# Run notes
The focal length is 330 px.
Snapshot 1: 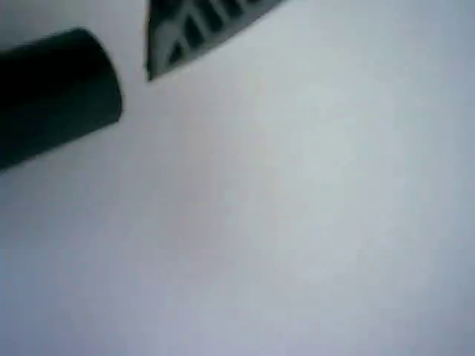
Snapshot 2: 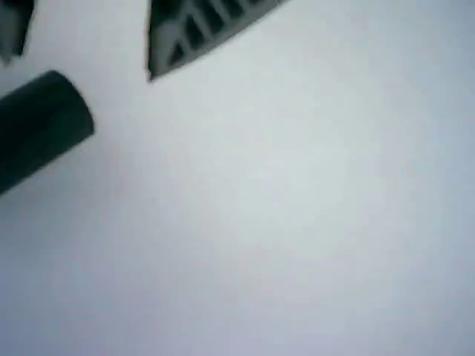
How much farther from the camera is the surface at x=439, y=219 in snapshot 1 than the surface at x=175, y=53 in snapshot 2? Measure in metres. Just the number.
0.056
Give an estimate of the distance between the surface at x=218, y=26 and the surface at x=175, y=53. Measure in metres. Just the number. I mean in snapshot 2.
0.012
